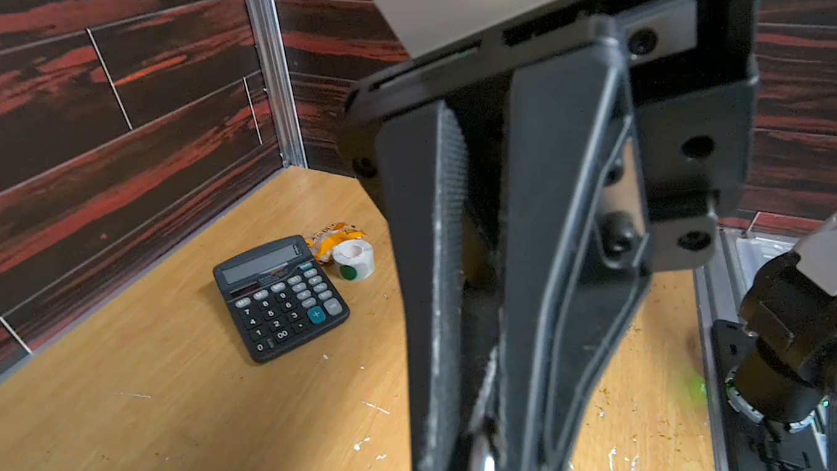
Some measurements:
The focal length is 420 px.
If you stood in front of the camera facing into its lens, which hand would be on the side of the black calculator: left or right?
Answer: right
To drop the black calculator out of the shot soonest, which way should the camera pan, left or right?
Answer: right
